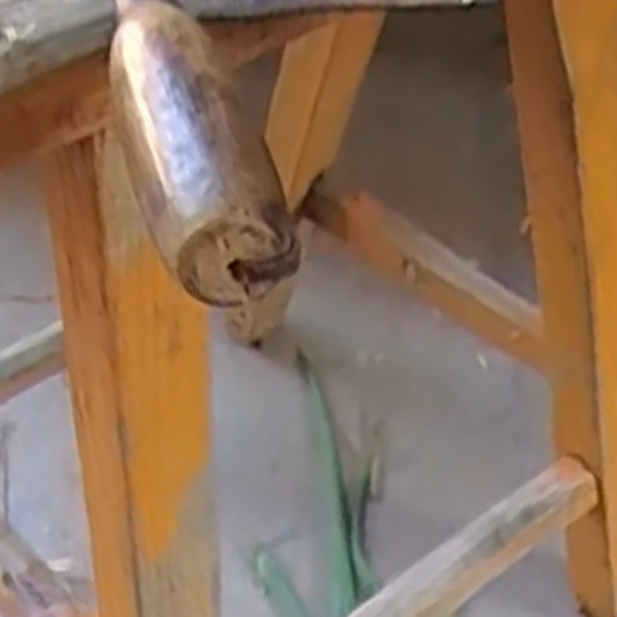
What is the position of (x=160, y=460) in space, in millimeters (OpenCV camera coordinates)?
(-50, 51, 406)

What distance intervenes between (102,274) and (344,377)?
0.503 metres

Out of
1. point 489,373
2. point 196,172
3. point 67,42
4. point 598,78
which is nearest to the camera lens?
point 196,172

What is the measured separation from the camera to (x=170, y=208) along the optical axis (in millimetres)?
247

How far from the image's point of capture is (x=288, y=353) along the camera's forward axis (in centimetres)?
86.8

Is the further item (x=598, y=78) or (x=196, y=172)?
(x=598, y=78)

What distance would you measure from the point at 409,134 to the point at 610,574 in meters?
0.387

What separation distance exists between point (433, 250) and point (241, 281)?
1.410 ft

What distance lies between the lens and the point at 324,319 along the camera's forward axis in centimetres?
88.1

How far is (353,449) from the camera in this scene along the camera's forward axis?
83.0cm

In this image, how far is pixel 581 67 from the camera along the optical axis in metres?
0.479

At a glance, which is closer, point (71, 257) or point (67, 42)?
point (67, 42)

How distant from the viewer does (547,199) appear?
1.737 ft

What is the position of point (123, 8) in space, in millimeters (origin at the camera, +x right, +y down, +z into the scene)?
(-46, -74, 310)

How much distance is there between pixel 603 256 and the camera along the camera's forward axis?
0.538 meters

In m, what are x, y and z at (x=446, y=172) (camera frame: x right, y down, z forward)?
(0.104, -0.102, 0.938)

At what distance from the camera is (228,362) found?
88.1cm

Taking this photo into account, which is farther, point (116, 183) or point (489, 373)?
point (489, 373)

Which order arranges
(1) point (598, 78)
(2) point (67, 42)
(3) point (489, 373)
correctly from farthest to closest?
(3) point (489, 373) > (1) point (598, 78) > (2) point (67, 42)

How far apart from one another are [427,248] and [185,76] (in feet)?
1.361

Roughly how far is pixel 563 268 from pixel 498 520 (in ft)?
0.432

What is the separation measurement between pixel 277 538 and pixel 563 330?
0.275 m

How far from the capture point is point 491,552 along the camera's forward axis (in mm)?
595
